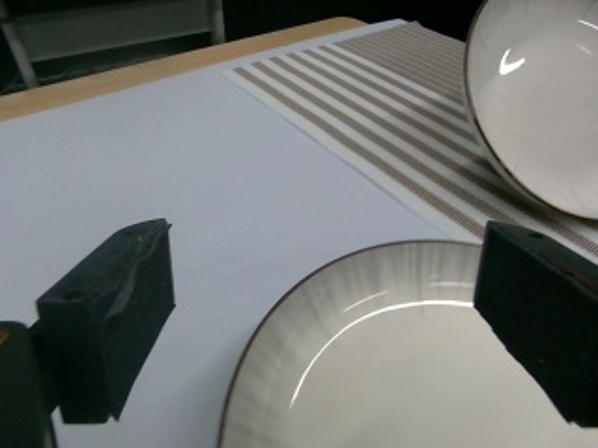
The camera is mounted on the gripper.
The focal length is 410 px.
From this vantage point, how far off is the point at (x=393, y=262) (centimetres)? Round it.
Around 19 centimetres.
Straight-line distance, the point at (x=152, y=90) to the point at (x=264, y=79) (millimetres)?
Around 109 millimetres.
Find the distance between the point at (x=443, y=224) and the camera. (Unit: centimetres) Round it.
Around 27 centimetres.
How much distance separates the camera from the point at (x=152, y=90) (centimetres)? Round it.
Around 38 centimetres.
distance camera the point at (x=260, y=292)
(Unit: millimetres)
Around 220 millimetres.
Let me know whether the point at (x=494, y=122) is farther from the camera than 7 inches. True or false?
True.
